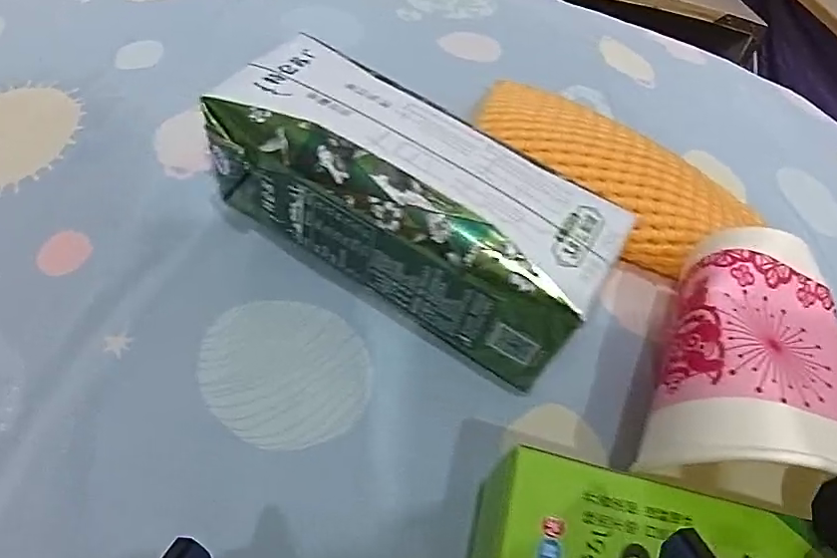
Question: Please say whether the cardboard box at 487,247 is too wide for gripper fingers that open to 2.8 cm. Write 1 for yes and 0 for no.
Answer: 1

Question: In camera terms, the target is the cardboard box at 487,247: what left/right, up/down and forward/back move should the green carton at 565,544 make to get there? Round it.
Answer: left: 2 cm, up: 7 cm and forward: 2 cm

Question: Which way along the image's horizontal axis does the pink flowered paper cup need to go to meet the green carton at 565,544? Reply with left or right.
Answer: left

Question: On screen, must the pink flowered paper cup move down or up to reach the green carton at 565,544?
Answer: down

